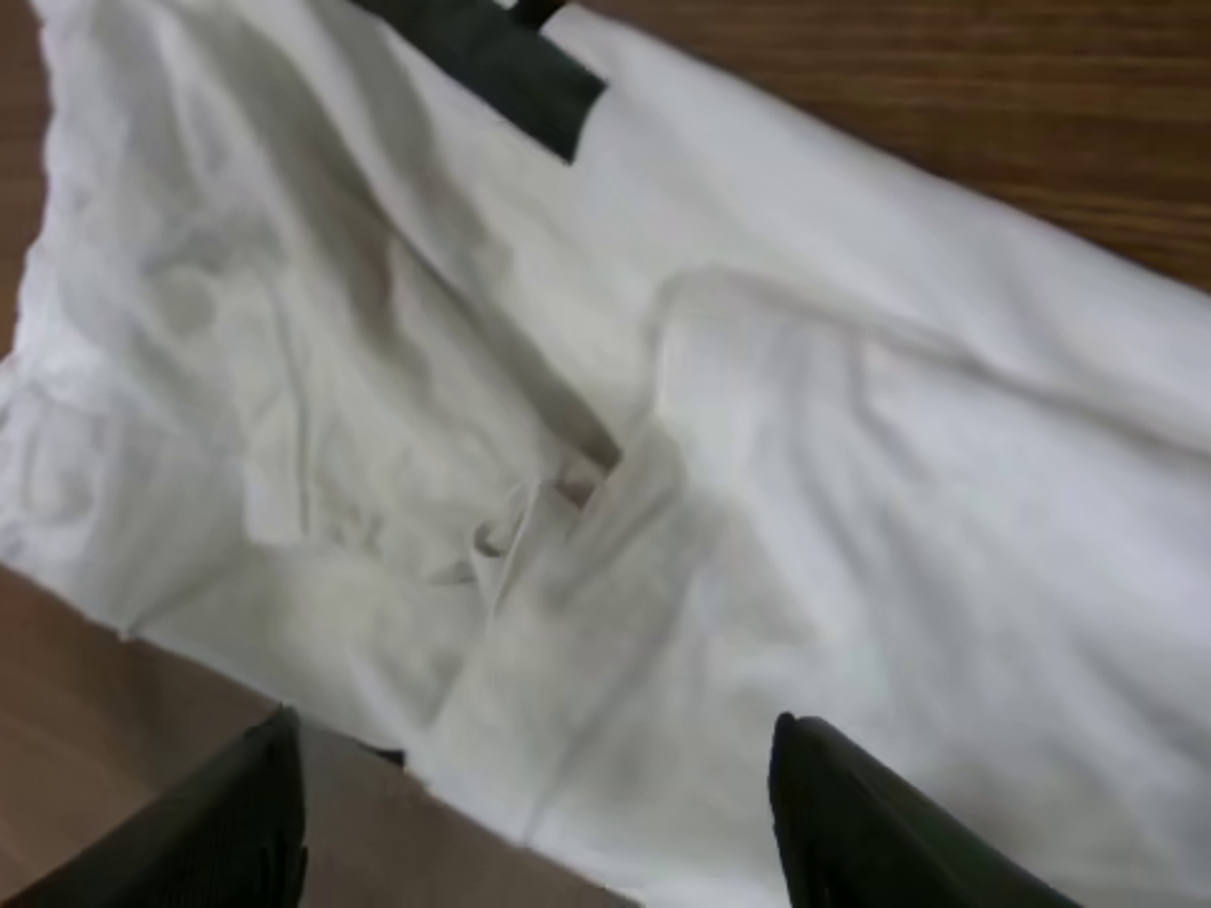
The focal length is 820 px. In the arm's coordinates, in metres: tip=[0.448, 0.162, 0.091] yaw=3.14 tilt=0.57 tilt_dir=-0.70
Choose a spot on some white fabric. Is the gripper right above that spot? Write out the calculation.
White fabric: at (843, 505)
Spot straight below the gripper: (752, 579)
Error right in the picture ≈ 0.019 m
Error up in the picture ≈ 0.017 m
Picture right, in the arm's axes = (cos(yaw), sin(yaw)) = (cos(3.14), sin(3.14)) = (-1.000, 0.002)
Picture up, in the arm's axes = (-sin(yaw), cos(yaw)) = (-0.002, -1.000)
Move = error right × picture right + error up × picture up = 0.019 × (-1.000, 0.002) + 0.017 × (-0.002, -1.000) = (-0.019, -0.017) m
New position = tip + move = (0.448, 0.162) + (-0.019, -0.017) = (0.429, 0.145) m
Length of the move = √((-0.019)² + (-0.017)²) = 0.025 m
Lined up (within 0.02 m)? 0.025 ≥ 0.02, so no
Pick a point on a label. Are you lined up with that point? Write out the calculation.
Label: at (490, 64)
Spot straight below the gripper: (752, 579)
Error right in the picture ≈ -0.065 m
Error up in the picture ≈ 0.122 m
Picture right, in the arm's axes = (cos(yaw), sin(yaw)) = (cos(3.14), sin(3.14)) = (-1.000, 0.002)
Picture up, in the arm's axes = (-sin(yaw), cos(yaw)) = (-0.002, -1.000)
Move = error right × picture right + error up × picture up = -0.065 × (-1.000, 0.002) + 0.122 × (-0.002, -1.000) = (0.065, -0.122) m
New position = tip + move = (0.448, 0.162) + (0.065, -0.122) = (0.513, 0.040) m
Length of the move = √(0.065² + (-0.122)²) = 0.138 m
Lined up (within 0.02 m)? 0.138 ≥ 0.02, so no
